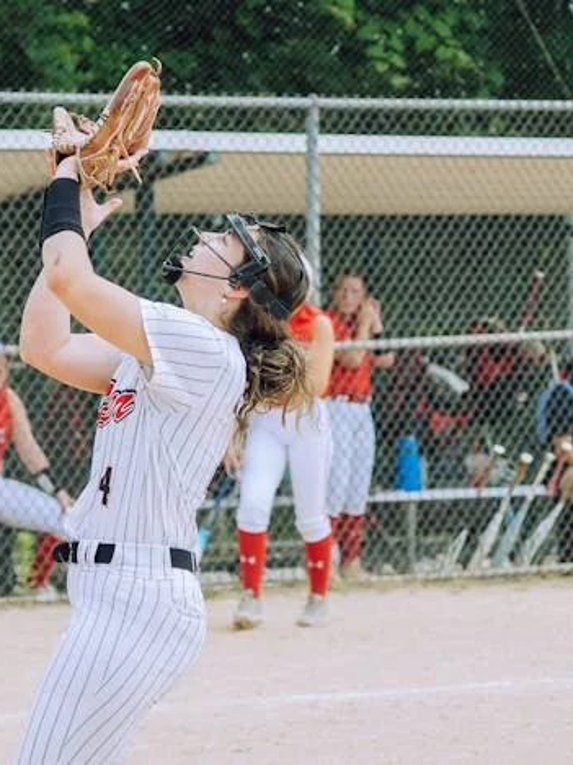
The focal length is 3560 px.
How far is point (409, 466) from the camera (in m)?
22.375
